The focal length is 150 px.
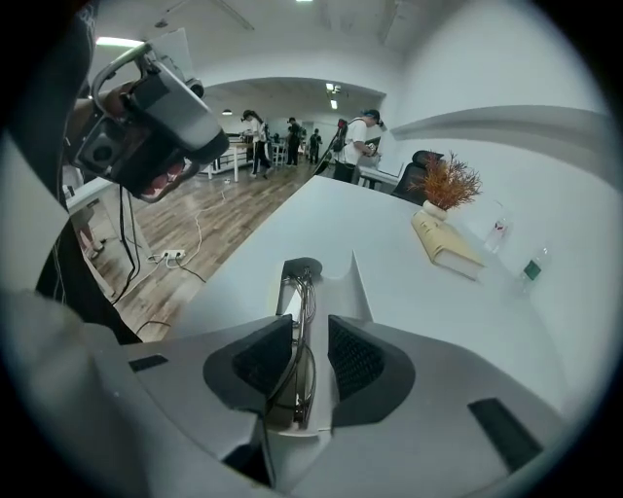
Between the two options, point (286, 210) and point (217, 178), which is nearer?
point (286, 210)

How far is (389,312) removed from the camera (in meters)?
0.166

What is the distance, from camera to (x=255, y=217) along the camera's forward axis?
177.1 centimetres

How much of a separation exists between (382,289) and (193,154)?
24.5 cm

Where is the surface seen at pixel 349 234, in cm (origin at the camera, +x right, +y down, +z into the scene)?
(7.9, -2.3, 30.1)

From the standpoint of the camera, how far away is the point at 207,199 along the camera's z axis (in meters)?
1.978

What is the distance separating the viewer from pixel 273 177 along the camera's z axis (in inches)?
130.59

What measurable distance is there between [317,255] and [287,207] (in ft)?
0.578

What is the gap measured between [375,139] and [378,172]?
206.9 cm

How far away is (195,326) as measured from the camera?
10.9 cm

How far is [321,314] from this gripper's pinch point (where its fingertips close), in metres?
0.044

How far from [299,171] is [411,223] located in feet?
14.823

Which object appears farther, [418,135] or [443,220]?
[418,135]

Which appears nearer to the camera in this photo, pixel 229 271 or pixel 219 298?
pixel 219 298

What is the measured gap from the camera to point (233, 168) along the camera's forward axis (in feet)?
11.937

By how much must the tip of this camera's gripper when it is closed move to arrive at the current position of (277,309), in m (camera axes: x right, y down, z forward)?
(-0.028, 0.012, 0.033)

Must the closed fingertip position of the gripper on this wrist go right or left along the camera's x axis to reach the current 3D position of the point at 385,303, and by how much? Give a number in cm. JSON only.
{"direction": "right", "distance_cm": 10.5}

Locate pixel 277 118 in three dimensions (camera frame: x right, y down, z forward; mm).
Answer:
(-1162, -4349, 3998)

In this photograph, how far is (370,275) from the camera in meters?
0.214

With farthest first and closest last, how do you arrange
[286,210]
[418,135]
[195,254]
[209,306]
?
[418,135]
[195,254]
[286,210]
[209,306]

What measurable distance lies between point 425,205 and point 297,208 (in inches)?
17.50

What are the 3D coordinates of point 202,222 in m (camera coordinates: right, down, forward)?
(-1.312, -0.285, 1.521)

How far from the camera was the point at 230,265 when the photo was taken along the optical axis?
180 millimetres

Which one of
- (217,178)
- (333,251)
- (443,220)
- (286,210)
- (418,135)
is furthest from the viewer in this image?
(217,178)

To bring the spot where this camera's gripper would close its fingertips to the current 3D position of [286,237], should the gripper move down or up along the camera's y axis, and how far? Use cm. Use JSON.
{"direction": "up", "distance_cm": 6.7}

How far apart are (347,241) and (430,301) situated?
17.8 cm

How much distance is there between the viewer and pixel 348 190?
60.6cm
